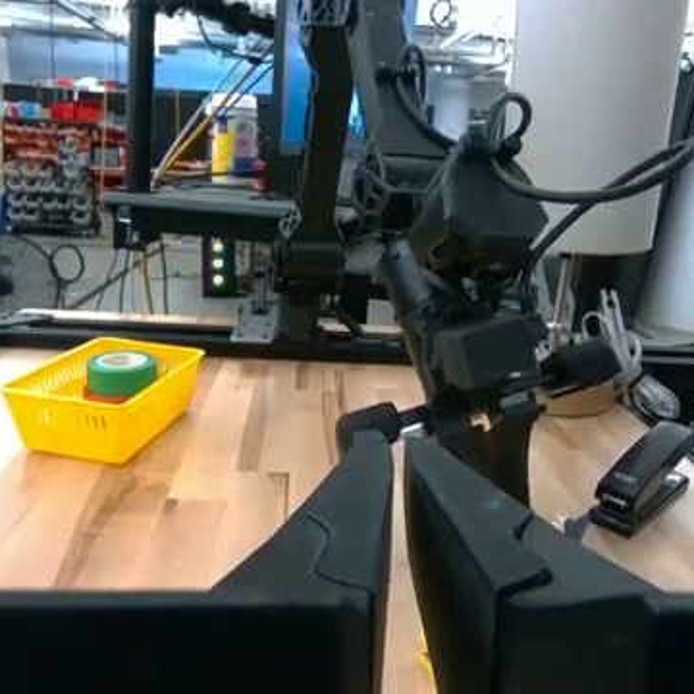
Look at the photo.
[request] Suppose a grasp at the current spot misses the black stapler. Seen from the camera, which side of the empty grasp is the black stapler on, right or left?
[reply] Right.
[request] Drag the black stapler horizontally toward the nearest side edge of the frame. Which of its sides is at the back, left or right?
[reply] Left.
